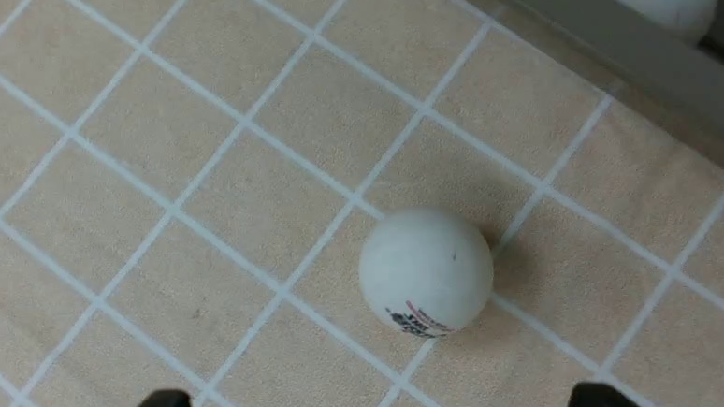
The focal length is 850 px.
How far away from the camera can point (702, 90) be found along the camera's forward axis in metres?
0.19

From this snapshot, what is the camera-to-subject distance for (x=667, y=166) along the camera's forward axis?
10.84 inches

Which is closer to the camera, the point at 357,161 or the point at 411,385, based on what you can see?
the point at 411,385

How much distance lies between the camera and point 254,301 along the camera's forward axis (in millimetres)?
275

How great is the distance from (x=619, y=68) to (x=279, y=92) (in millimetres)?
133

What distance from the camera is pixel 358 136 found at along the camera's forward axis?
0.943ft

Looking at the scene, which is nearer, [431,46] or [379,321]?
[379,321]

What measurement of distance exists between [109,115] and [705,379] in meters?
0.21

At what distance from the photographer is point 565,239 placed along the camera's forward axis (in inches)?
10.69

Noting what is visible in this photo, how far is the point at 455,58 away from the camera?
292mm

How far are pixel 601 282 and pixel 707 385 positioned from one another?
0.04 m

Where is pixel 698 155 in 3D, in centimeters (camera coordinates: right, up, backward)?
(10.8, 1.5, -27.5)

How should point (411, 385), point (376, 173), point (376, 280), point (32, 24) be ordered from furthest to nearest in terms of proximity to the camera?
point (32, 24)
point (376, 173)
point (411, 385)
point (376, 280)

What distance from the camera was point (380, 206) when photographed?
280mm

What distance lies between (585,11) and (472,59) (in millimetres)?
96

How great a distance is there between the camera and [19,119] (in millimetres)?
300

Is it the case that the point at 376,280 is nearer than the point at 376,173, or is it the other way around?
the point at 376,280

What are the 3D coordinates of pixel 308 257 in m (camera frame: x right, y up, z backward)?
(-0.018, -0.018, -0.277)

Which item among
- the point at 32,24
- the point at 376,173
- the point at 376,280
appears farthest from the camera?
the point at 32,24

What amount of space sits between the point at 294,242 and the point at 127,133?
0.236 ft

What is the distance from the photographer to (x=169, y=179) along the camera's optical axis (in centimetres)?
28.9

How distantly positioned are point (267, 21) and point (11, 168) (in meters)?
0.10

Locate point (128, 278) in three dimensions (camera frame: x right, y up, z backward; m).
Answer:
(-0.078, -0.025, -0.281)
